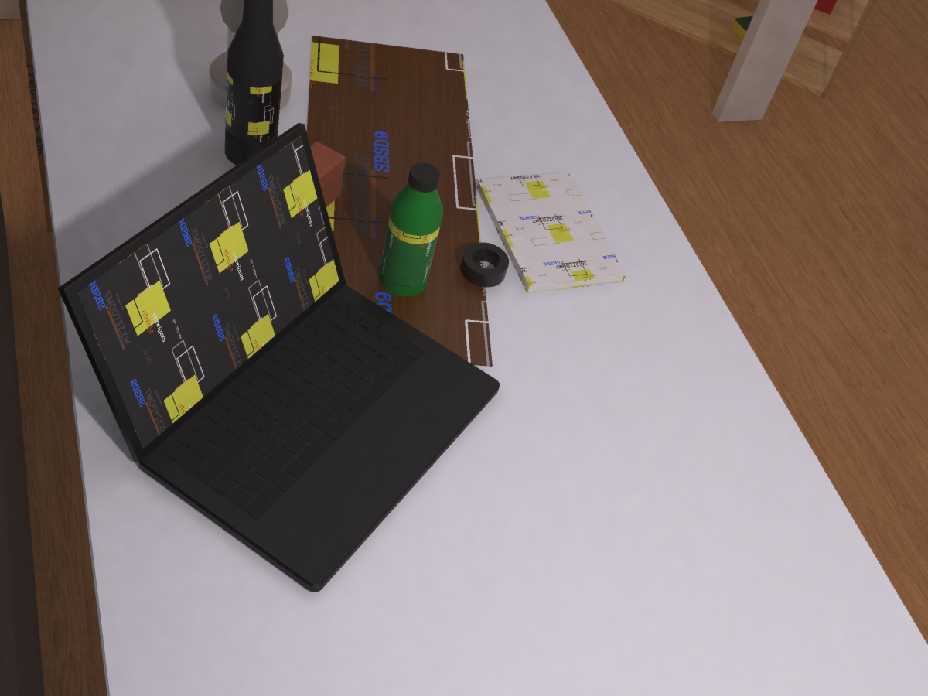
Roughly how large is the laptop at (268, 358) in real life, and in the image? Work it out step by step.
Actual span: about 33.0 cm
Endpoints: (161, 216), (387, 515)
Apparent span = sqrt((387 - 161)^2 + (515 - 216)^2) = 375 px
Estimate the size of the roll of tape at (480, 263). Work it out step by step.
Actual span: about 5.0 cm
Endpoints: (462, 258), (505, 271)
Apparent span = sqrt((505 - 462)^2 + (271 - 258)^2) = 45 px
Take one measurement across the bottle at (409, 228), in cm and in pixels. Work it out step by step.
Actual span: about 5.2 cm
Endpoints: (388, 224), (438, 234)
Apparent span = sqrt((438 - 388)^2 + (234 - 224)^2) = 51 px
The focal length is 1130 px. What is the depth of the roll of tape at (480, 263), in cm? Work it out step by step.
Depth = focal length * actual span / apparent span = 1130 * 5.0 / 45 = 125.6 cm
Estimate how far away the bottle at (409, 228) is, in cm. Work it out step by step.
Depth = focal length * actual span / apparent span = 1130 * 5.2 / 51 = 115.2 cm
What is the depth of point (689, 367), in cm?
123.1
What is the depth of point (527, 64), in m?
1.555
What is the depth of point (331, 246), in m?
1.167
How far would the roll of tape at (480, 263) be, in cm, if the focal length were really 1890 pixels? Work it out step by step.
Depth = focal length * actual span / apparent span = 1890 * 5.0 / 45 = 210.0 cm
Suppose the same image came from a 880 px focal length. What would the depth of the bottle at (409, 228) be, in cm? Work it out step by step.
Depth = focal length * actual span / apparent span = 880 * 5.2 / 51 = 89.7 cm
